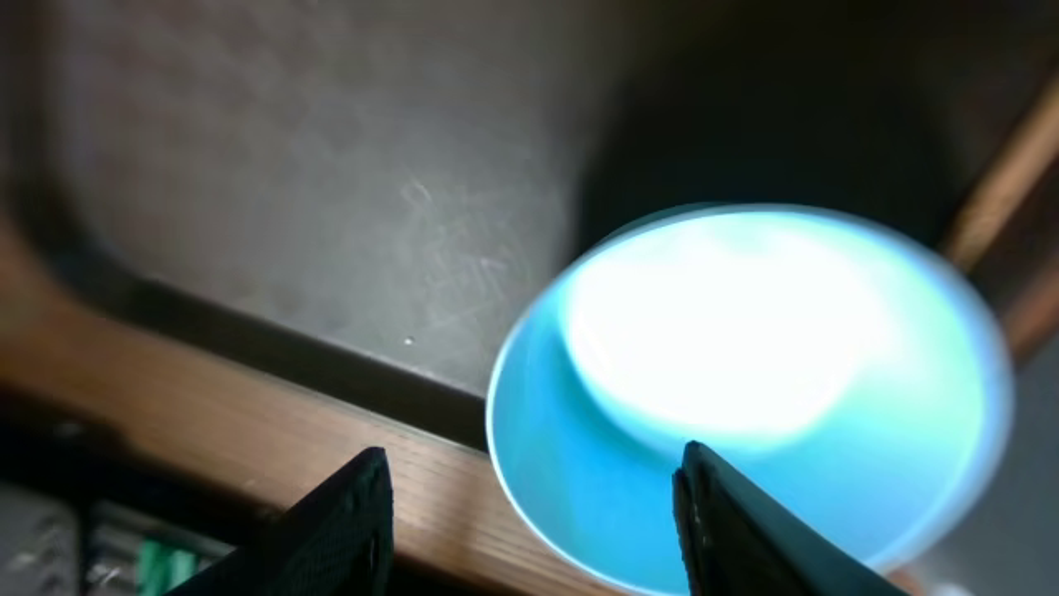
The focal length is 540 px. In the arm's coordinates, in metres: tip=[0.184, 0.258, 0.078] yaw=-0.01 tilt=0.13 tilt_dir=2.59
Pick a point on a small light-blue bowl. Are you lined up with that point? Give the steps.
Small light-blue bowl: pixel (881, 479)
Spot straight below the gripper: (555, 312)
Error right in the image ≈ 0.094 m
Error up in the image ≈ -0.034 m
Image right, in the arm's axes = (cos(yaw), sin(yaw)) = (cos(-0.01), sin(-0.01)) = (1.000, -0.010)
Image up, in the arm's axes = (-sin(yaw), cos(yaw)) = (0.010, 1.000)
Move = error right * image right + error up * image up = 0.094 * (1.000, -0.010) + (-0.034) * (0.010, 1.000) = (0.094, -0.035) m
Goal = tip + move = (0.184, 0.258) + (0.094, -0.035) = (0.278, 0.223) m
Length of the move = sqrt(0.094^2 + (-0.035)^2) = 0.100 m
Lined up (within 0.02 m)? 0.100 >= 0.02, so no
